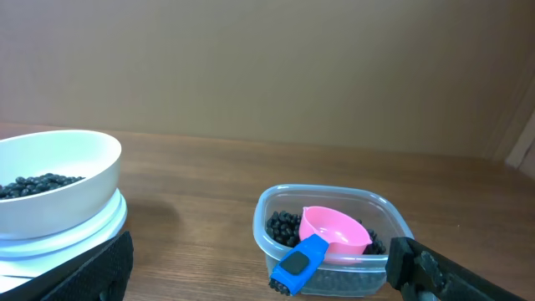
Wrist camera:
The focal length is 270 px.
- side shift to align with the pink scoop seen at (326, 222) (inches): right by 2.8
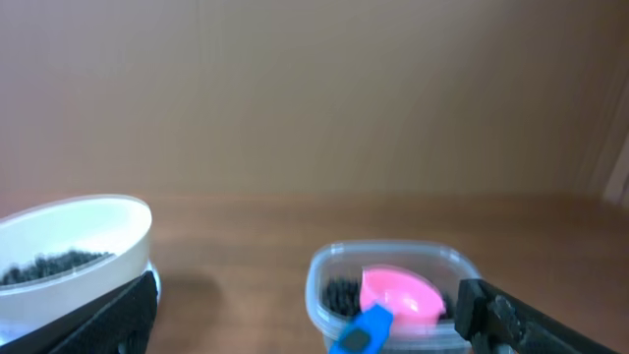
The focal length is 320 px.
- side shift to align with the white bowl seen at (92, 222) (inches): left by 10.6
